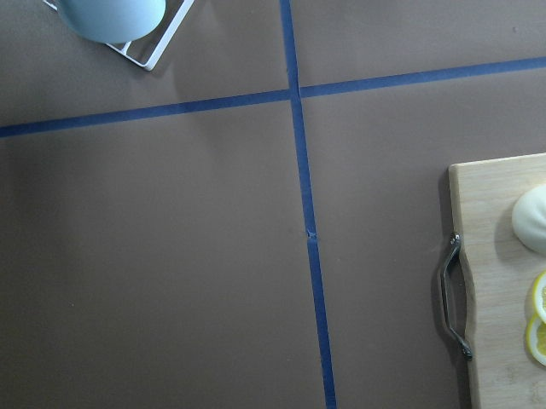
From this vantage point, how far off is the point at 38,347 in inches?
Approximately 15.0 inches

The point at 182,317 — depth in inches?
Approximately 14.9 inches

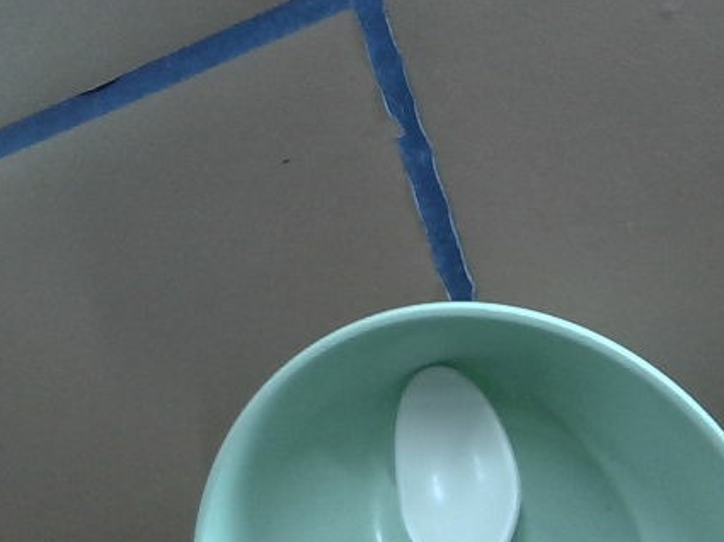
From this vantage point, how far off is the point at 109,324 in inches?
Approximately 10.6 inches

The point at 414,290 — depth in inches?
Approximately 9.2 inches

